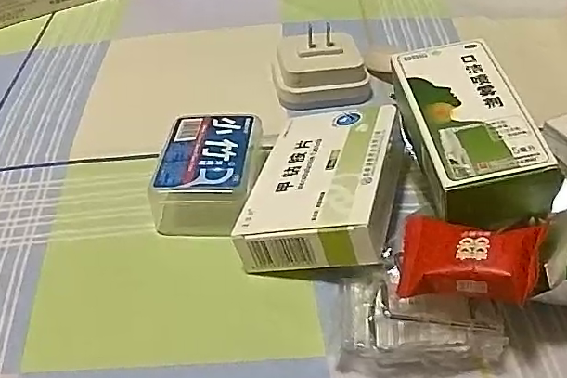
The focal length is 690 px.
> Suppose a radar at the camera lens pinged once. Would the echo off the white plug adapter arrive after the echo off the red snack packet located at 470,257?
Yes.
> If you listed the objects in the order a Hebrew reader scans a line, which comes last, the red snack packet located at 470,257 or the white plug adapter?
The white plug adapter.
> Rotate this picture by 180°. Which side is the white plug adapter on relative to the red snack packet located at 470,257, left or right?
Right.
